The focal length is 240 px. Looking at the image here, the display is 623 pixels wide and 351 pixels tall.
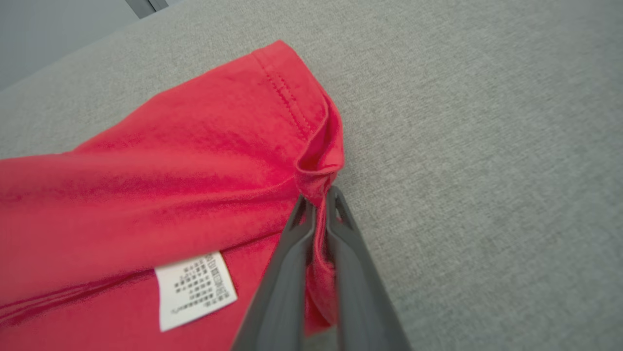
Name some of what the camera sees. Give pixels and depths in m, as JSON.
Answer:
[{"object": "white care label", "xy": [194, 289], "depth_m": 0.093}]

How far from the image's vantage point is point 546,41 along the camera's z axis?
0.13 meters

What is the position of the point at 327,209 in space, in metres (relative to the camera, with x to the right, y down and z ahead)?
(0.006, 0.013, 0.088)

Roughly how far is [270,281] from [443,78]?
0.13 m

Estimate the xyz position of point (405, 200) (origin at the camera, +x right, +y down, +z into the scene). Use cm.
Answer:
(4.0, 1.1, 10.3)

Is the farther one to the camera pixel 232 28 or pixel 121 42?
pixel 121 42

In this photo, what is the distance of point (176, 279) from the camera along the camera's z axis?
96 millimetres

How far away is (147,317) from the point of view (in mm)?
93

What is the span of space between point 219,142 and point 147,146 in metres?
0.04

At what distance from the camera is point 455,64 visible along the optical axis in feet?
0.44

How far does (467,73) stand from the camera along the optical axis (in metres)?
0.13

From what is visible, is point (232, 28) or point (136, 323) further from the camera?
point (232, 28)

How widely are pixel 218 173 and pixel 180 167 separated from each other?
19 millimetres

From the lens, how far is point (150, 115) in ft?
0.42

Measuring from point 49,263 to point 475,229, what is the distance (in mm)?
185

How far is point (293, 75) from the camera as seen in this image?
0.12m

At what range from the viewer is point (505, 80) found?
12.4cm

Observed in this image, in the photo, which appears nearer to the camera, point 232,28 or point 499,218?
point 499,218
